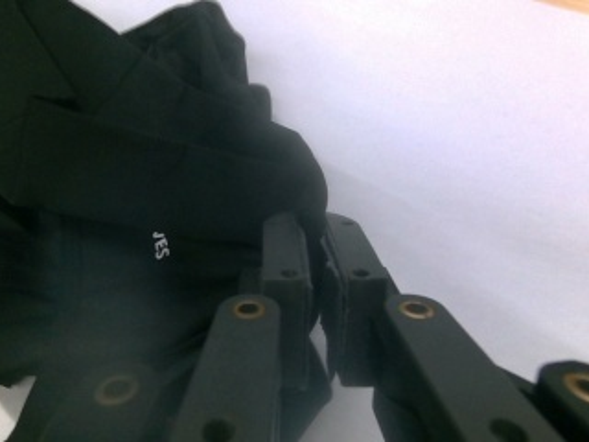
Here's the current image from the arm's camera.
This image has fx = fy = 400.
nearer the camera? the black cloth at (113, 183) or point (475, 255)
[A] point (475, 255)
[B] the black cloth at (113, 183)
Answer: [B] the black cloth at (113, 183)
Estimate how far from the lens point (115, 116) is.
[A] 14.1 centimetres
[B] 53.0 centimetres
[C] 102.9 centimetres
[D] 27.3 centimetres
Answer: [A] 14.1 centimetres
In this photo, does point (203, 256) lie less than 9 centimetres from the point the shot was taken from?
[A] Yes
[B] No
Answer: [B] No
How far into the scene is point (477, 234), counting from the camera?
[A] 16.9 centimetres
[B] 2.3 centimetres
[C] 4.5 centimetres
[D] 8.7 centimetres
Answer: [A] 16.9 centimetres
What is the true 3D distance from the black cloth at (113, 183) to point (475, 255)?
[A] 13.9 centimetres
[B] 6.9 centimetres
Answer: [A] 13.9 centimetres
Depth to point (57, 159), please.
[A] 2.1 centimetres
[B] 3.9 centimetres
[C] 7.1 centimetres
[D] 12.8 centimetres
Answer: [D] 12.8 centimetres
